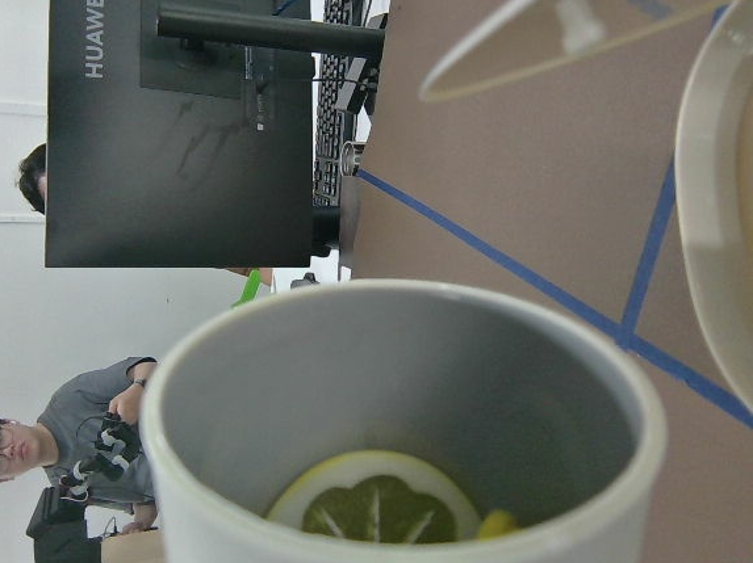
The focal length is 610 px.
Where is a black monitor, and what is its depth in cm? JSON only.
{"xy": [179, 152], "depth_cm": 72.5}
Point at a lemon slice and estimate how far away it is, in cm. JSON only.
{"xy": [383, 496], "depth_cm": 13.5}
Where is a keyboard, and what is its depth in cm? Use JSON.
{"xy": [342, 1], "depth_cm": 101.1}
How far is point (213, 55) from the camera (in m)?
0.748
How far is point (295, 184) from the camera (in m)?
0.787
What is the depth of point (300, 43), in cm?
70.8
